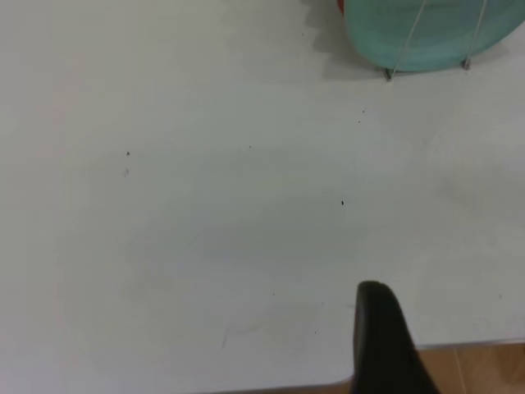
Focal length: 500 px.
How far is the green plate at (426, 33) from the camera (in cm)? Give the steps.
Physical size ≈ 15.3 cm
Opposite edges: (349, 39), (501, 39)
Apparent size = 501 − 349 = 152 px
Distance = focal length × physical size ÷ apparent size = 500 × 15.3 ÷ 152 = 50.3 cm
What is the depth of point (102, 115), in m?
0.525
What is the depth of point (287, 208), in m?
0.468
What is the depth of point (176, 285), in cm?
43.9
